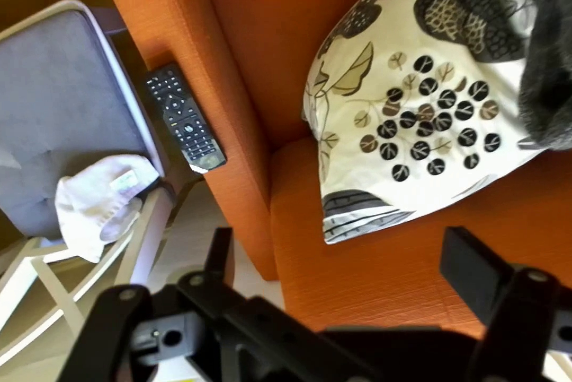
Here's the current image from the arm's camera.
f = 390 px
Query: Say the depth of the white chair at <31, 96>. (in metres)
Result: The white chair at <31, 96> appears at a camera distance of 0.760 m.
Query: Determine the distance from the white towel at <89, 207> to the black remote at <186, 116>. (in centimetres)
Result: The black remote at <186, 116> lies at a distance from the white towel at <89, 207> of about 34.9 cm.
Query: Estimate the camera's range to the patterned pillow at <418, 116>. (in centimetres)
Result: From the lens, the patterned pillow at <418, 116> is about 43.0 cm away.
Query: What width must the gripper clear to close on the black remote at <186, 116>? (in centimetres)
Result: The width of the black remote at <186, 116> is 5.2 cm.
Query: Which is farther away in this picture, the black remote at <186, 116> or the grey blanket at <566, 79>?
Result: Ranking the black remote at <186, 116> and the grey blanket at <566, 79> by depth, the farther comes out as the black remote.
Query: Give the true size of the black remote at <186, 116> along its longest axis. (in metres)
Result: The longest measurement of the black remote at <186, 116> is around 0.159 m.
